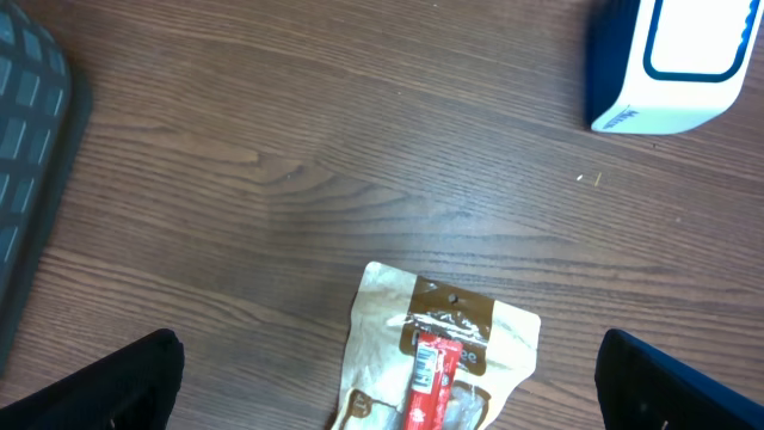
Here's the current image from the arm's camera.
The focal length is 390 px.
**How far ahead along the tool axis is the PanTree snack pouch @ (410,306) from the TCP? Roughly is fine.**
7 inches

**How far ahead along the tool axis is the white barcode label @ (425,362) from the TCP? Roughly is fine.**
6 inches

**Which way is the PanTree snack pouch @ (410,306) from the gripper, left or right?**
right

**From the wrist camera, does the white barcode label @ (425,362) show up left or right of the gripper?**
right

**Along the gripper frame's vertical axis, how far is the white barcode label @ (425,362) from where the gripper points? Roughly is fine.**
down: 6 inches

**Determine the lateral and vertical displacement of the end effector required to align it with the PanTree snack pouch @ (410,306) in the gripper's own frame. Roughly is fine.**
right: 1 inch, down: 5 inches

